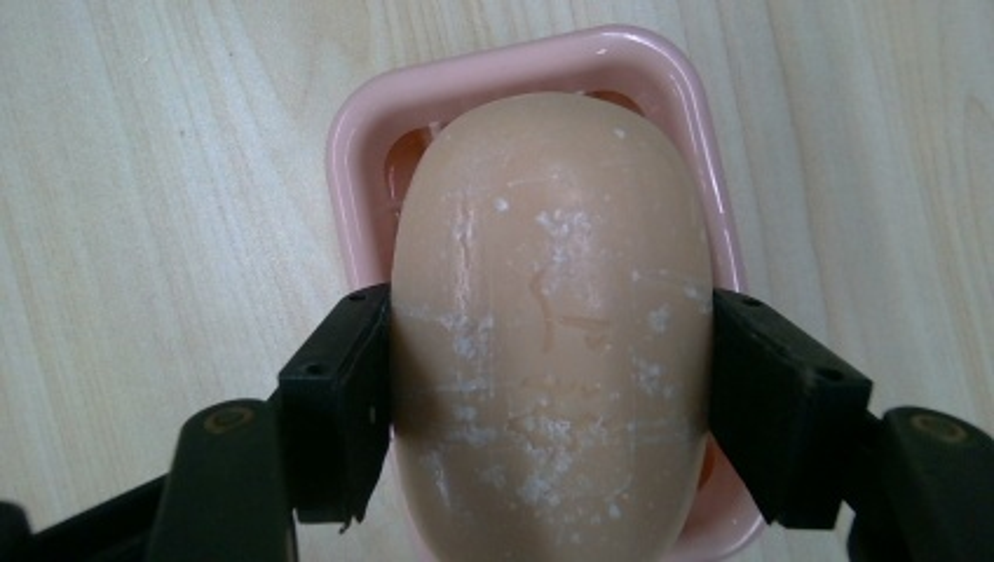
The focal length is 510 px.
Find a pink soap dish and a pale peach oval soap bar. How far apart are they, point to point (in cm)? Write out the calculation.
Pink soap dish: at (615, 64), depth: about 11.1 cm
Pale peach oval soap bar: at (549, 343), depth: about 6.9 cm
Gap in the image plane: about 5.9 cm
Depth gap = 11.1 - 6.9 = 4.2 cm
Distance = sqrt(gap in the image plane^2 + depth gap^2) = sqrt(5.9^2 + 4.2^2) = 7.2 cm
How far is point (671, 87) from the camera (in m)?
0.110
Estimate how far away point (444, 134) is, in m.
0.080
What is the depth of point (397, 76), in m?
0.110
